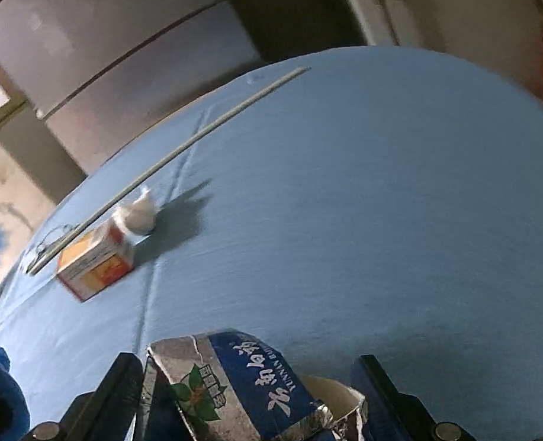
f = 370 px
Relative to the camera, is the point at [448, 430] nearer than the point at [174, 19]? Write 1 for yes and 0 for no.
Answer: 1
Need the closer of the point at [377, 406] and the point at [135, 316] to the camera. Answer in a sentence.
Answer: The nearer to the camera, of the point at [377, 406] and the point at [135, 316], is the point at [377, 406].
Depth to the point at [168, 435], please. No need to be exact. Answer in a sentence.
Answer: From the viewpoint of this photo, the point at [168, 435] is 9 centimetres away.
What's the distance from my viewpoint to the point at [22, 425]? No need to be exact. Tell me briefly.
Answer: The point at [22, 425] sits 14 centimetres from the camera.
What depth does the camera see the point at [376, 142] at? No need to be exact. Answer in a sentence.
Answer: Measured from the camera, the point at [376, 142] is 33 centimetres away.
